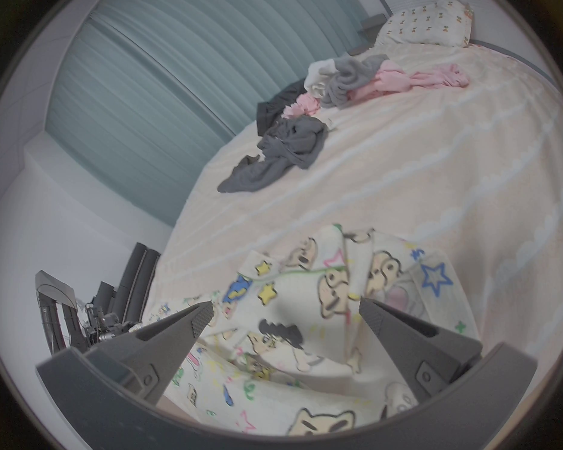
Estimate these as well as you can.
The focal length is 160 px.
Query: Please report the distance between the lens and the surface at (159,107).
[1] 77.1 inches
[2] 38.3 inches
Result: [2]
Query: Which of these is closer to the viewer: the surface at (256,359) or the surface at (332,189)?
[1] the surface at (332,189)
[2] the surface at (256,359)
Result: [2]
Query: Estimate, in the real 3D scene, the distance from the surface at (420,179) to the surface at (233,251).
[1] 5.9 inches
[2] 11.7 inches
[3] 4.2 inches
[4] 8.3 inches
Result: [2]
Query: i need the depth for the surface at (233,251)
[1] 10.8 inches
[2] 5.3 inches
Result: [1]
Query: So how far away from us is the surface at (420,179) in this picture?
[1] 0.6 inches
[2] 1.2 inches
[3] 5.1 inches
[4] 2.5 inches
Result: [3]
Query: camera to the surface at (258,203) longer than camera to the surface at (265,365)?
[1] No
[2] Yes
Result: [2]
Query: How distant is the surface at (159,107) from the surface at (332,189)?
[1] 68.5 inches
[2] 34.0 inches
[3] 138.2 inches
[4] 278.8 inches
Result: [1]
